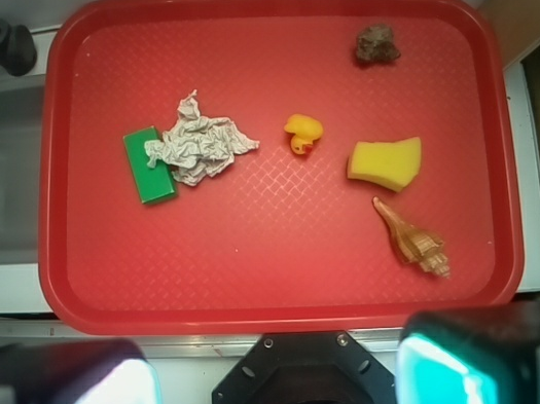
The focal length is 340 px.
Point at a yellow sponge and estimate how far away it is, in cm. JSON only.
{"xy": [384, 162], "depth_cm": 29.5}
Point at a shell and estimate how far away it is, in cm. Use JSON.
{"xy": [411, 239], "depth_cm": 29.3}
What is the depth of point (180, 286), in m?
0.299
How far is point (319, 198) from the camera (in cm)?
30.7
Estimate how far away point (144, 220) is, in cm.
30.3
